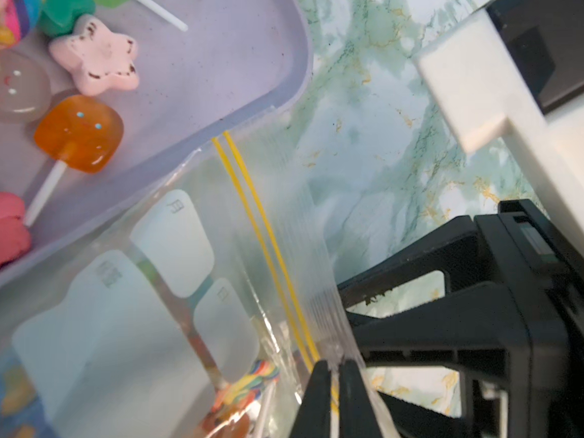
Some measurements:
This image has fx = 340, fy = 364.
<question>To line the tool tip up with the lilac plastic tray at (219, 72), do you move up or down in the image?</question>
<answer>Up.</answer>
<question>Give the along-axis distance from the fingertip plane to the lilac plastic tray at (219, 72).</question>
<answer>90 mm.</answer>
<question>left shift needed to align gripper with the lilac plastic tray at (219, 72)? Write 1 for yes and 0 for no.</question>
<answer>1</answer>
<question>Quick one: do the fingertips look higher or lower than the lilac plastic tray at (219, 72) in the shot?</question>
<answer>Lower.</answer>
